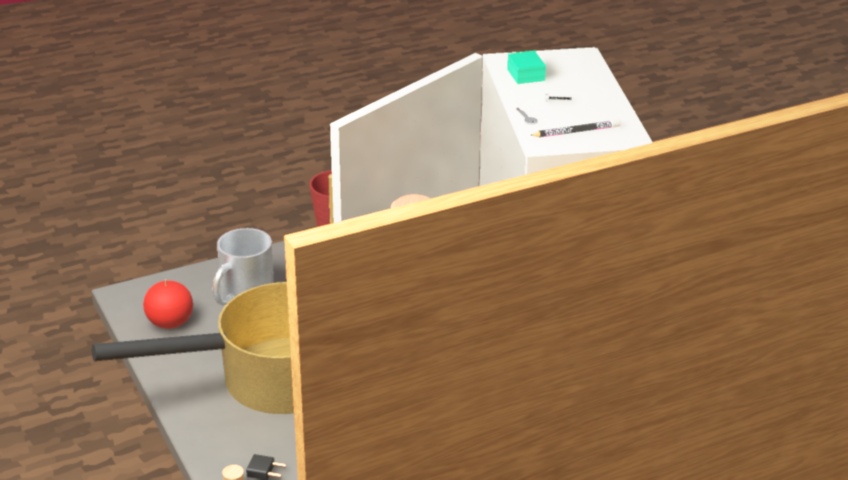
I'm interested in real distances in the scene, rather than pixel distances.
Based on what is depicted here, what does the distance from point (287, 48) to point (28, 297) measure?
56.28 inches

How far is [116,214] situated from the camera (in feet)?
12.025

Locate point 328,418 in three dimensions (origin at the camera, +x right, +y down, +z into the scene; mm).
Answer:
(-83, 154, 1251)

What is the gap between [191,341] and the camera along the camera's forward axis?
1862 millimetres

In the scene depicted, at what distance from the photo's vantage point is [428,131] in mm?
2062

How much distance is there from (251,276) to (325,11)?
278.1cm

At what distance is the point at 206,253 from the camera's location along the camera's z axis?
351.8cm

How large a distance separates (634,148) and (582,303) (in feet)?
0.496

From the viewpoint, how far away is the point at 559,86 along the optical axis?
201.1cm

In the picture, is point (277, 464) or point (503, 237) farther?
point (277, 464)

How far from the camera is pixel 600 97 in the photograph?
6.508ft

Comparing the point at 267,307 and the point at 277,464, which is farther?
the point at 267,307

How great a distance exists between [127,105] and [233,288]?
2.217 meters

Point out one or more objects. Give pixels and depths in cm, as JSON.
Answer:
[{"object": "pencil", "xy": [577, 128], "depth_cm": 189.3}, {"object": "plug", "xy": [262, 467], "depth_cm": 178.9}]

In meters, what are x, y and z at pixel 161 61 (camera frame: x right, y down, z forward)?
(-0.799, -0.543, 4.403)

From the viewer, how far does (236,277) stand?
2057 millimetres

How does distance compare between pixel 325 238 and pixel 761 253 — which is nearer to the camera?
pixel 325 238

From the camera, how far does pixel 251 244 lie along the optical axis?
6.933 feet
